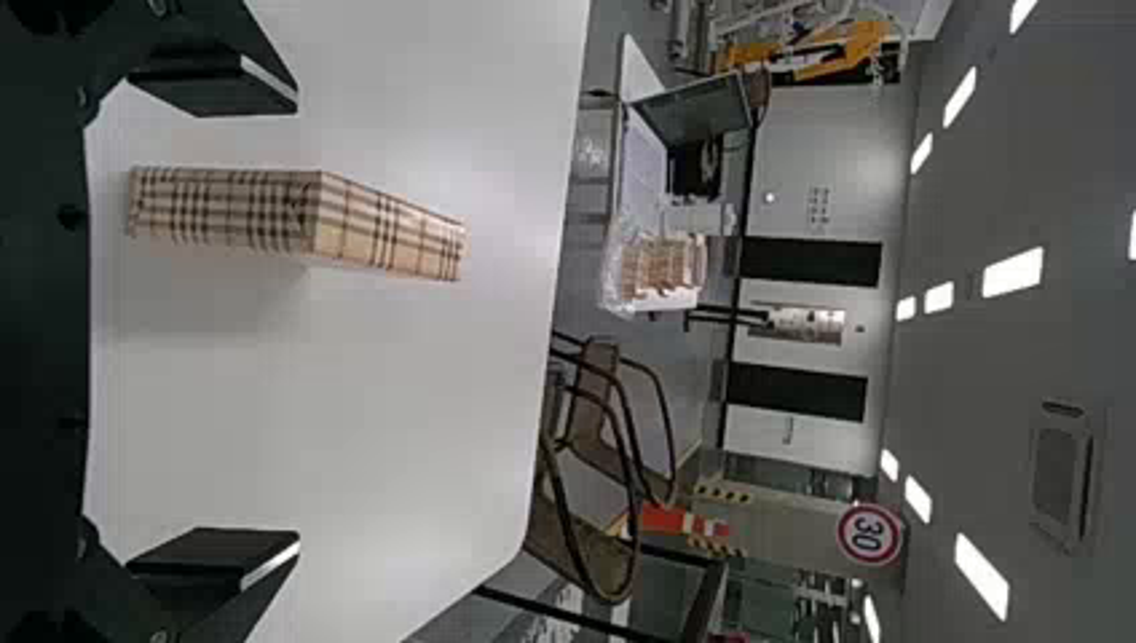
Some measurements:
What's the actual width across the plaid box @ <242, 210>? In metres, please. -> ~0.031 metres.
